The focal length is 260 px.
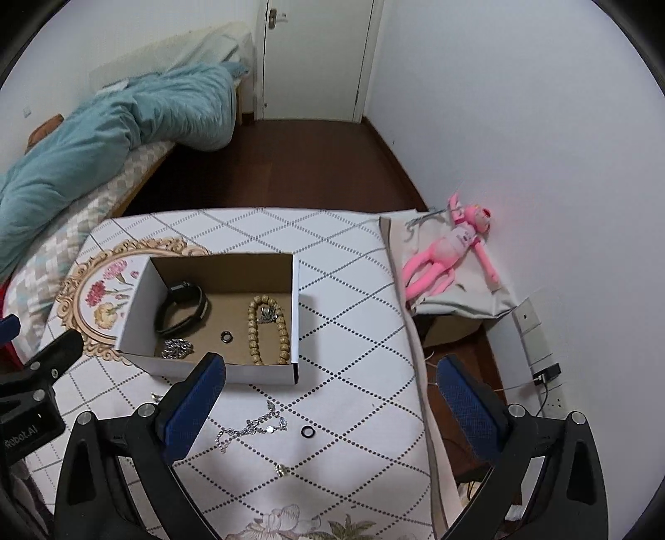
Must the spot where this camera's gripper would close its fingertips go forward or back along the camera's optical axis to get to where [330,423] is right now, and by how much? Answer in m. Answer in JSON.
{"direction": "forward", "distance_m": 0.099}

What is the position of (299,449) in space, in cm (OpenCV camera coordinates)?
(-3.0, 16.1, 20.9)

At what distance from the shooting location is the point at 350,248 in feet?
1.21

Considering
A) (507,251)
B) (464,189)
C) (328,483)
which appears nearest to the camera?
(328,483)

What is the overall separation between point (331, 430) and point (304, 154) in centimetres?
153.0

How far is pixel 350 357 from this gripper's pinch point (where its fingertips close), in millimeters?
153

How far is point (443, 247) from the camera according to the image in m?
0.70

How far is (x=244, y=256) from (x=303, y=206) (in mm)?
911

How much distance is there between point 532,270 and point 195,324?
2.410ft

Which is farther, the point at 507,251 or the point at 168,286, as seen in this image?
the point at 507,251

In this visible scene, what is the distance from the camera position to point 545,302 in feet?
1.55

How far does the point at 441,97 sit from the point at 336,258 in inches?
38.56

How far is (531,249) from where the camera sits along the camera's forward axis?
0.52 metres

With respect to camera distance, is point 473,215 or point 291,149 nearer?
point 473,215

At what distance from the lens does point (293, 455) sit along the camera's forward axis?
20.5cm

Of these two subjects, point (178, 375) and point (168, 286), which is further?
point (168, 286)

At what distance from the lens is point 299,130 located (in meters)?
1.69

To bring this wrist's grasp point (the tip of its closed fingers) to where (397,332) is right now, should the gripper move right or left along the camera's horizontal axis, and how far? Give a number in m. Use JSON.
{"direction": "right", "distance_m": 0.079}

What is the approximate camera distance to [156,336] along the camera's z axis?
245 mm

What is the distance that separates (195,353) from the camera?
0.25m

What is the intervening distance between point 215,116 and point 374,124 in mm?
1273

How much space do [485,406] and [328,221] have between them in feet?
1.20

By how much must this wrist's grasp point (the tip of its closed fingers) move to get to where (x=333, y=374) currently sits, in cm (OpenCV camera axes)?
(0.2, 6.0, 13.2)

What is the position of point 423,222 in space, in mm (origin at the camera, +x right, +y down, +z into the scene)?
(303, -198, 785)

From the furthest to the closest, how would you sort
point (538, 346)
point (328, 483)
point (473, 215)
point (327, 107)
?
point (327, 107) > point (473, 215) > point (538, 346) > point (328, 483)

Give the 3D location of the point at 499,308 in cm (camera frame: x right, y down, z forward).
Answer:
(49.4, 7.4, 63.1)

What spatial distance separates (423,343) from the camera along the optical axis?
2.212ft
